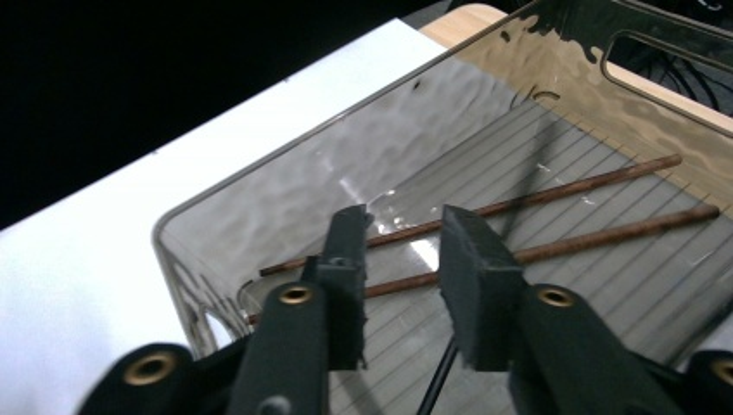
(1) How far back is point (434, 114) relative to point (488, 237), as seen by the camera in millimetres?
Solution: 136
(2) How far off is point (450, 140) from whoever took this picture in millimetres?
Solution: 247
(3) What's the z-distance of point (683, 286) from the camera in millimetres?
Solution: 180
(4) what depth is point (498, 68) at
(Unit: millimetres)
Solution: 230
